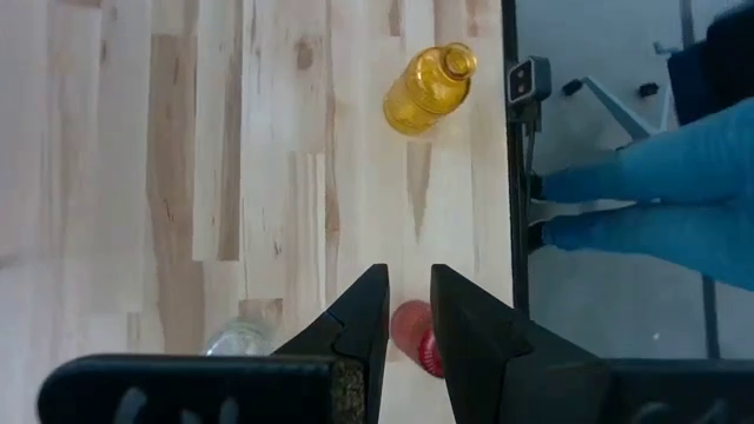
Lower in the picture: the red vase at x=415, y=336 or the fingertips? The red vase at x=415, y=336
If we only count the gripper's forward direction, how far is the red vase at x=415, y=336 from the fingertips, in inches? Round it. Roughly 8 inches
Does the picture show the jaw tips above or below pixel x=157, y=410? Above
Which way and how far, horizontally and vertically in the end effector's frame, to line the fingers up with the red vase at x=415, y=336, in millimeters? Right: 23 millimeters, then down: 172 millimeters
